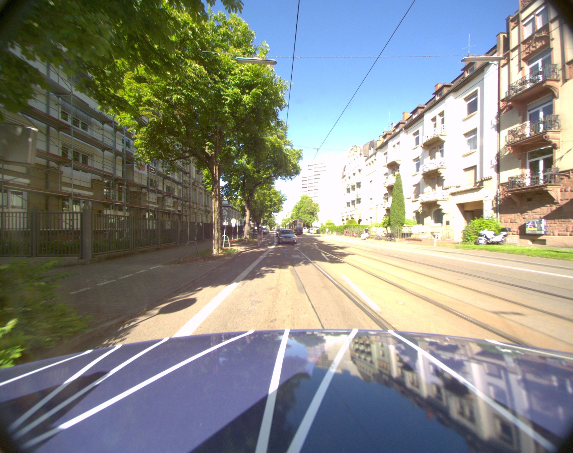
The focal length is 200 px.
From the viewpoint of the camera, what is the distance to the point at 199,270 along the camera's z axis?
26.5ft

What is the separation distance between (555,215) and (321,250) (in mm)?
15584

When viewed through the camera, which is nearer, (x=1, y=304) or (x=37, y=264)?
(x=1, y=304)

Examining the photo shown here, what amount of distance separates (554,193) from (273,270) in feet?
63.5

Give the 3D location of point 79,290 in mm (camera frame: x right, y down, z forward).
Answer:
(-5396, 1596, 5206)

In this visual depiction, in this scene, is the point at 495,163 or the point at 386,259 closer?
the point at 386,259

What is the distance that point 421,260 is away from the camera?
33.8 ft

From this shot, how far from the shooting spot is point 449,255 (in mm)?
12333

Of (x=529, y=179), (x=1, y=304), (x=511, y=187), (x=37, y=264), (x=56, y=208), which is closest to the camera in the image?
(x=1, y=304)

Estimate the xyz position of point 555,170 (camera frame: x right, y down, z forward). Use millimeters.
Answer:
(17874, -3853, 13433)

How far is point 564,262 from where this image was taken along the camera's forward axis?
9113 mm

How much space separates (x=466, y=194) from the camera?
19.5 metres

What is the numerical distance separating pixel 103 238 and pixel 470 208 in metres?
28.6

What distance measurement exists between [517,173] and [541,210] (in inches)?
131

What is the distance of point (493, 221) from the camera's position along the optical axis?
16219mm

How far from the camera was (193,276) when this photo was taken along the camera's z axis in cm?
723

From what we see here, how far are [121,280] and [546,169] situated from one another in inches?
1170

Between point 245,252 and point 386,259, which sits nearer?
point 386,259

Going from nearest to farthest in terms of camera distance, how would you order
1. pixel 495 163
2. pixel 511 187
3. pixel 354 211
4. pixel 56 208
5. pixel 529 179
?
pixel 56 208 → pixel 529 179 → pixel 511 187 → pixel 495 163 → pixel 354 211

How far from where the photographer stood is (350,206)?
50.0 meters

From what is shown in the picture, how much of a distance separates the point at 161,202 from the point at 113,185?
4969 millimetres

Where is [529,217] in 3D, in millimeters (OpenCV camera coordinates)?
(17797, -812, 14809)

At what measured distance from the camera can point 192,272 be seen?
7.77m
